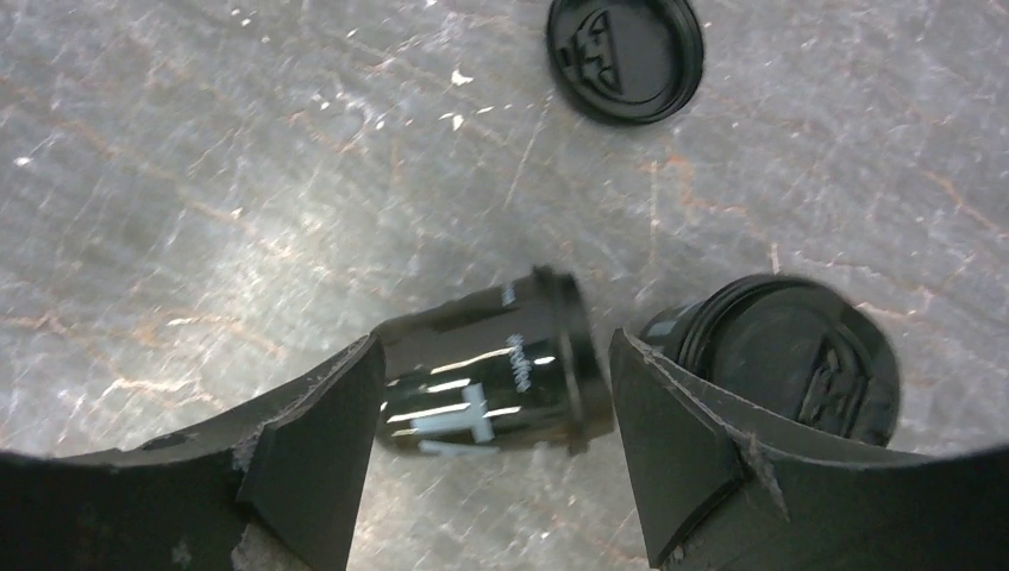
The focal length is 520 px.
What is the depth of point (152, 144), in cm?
26.8
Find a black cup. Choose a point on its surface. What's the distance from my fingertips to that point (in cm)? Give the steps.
Where the fingertips would meet: pixel (496, 345), depth ~ 15.0 cm
Black cup: pixel (495, 386), depth ~ 20.8 cm
Forward = object depth - fingertip depth = 20.8 - 15.0 = 5.8 cm
Right of the fingertips ~ -0.1 cm
Down from the fingertips ~ 2.3 cm
Straight-line distance = sqrt(forward**2 + right**2 + down**2) = sqrt(5.8**2 + (-0.1)**2 + 2.3**2) = 6.2 cm
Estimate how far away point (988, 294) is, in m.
0.328
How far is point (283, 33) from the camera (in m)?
0.278
